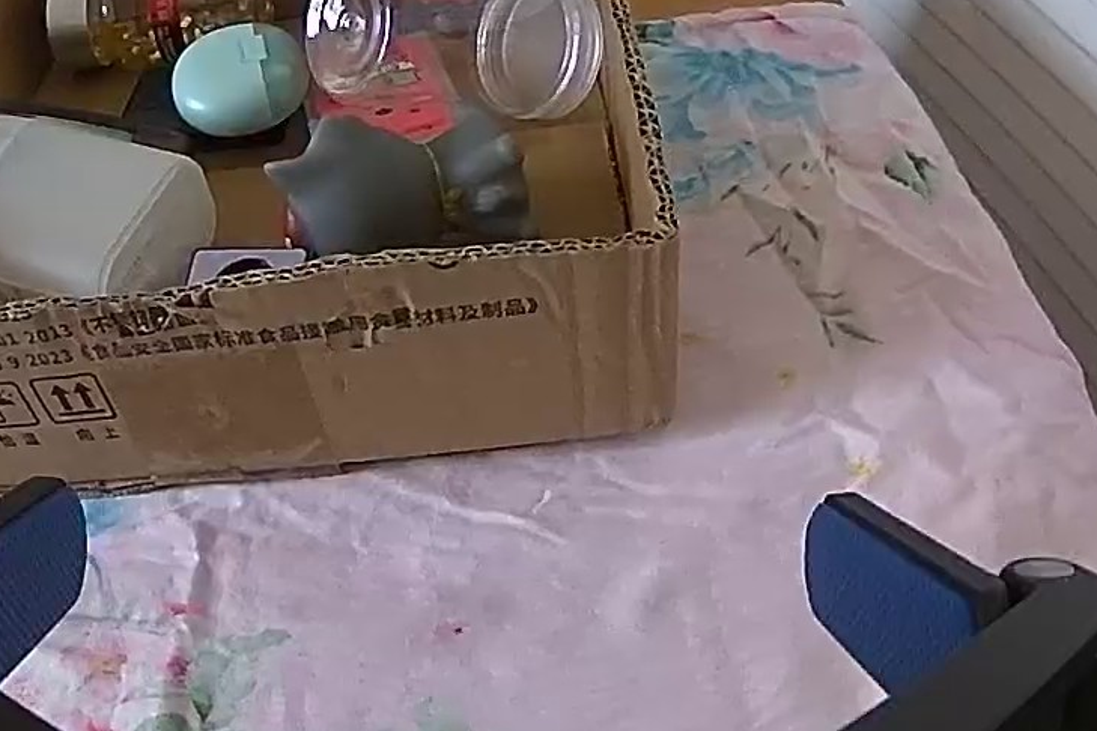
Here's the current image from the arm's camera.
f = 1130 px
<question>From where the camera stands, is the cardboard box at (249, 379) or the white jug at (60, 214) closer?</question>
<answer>The cardboard box</answer>
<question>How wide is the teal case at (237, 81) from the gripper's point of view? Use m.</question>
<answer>Around 0.051 meters</answer>
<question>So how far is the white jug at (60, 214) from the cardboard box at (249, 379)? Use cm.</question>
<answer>Around 9.3 centimeters</answer>
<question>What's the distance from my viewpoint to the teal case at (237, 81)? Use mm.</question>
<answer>Around 401 millimeters</answer>
